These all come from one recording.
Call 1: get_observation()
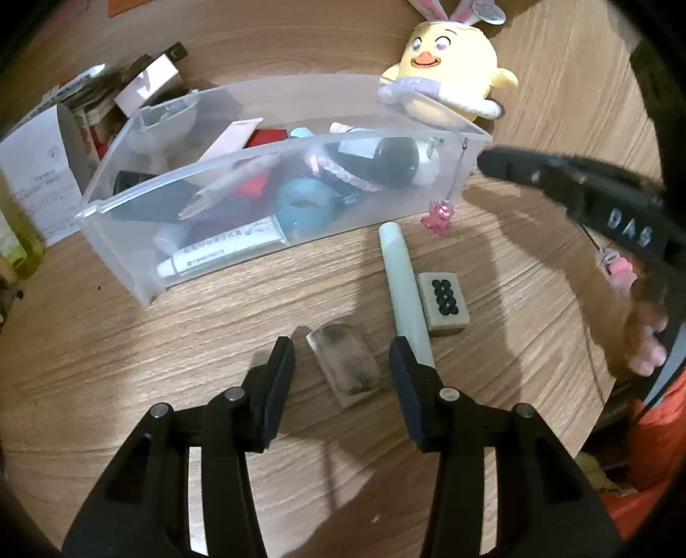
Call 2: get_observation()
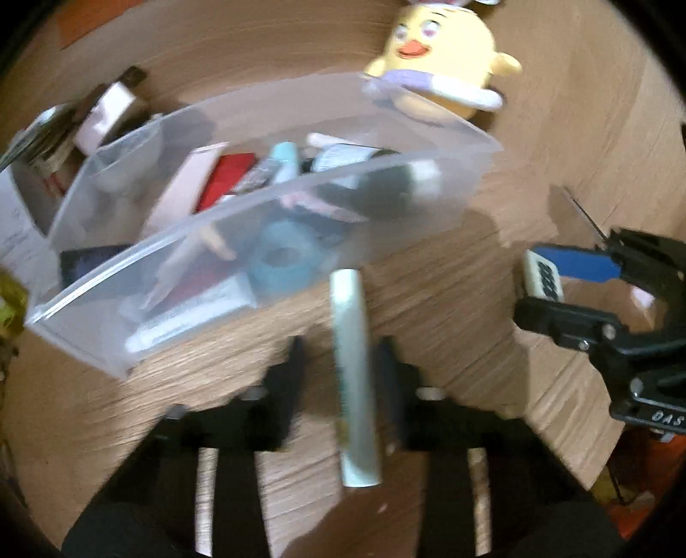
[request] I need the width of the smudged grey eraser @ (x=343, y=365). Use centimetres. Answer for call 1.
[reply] 2.5 cm
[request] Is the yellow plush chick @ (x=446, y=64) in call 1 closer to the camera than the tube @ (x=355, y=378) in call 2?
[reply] No
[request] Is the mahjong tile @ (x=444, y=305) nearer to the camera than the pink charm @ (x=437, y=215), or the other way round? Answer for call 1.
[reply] The mahjong tile
